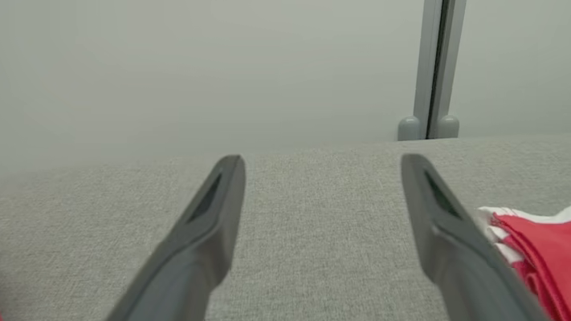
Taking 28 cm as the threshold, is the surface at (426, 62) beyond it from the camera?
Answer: Yes.
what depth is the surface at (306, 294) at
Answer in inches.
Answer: I'd say 9.0 in.
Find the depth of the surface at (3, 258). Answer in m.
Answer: Depth: 0.289 m.
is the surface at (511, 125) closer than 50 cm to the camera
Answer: No.
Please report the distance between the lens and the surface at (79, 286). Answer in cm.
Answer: Roughly 25.6 cm from the viewpoint.
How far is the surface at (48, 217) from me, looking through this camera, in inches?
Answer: Roughly 13.0 in.
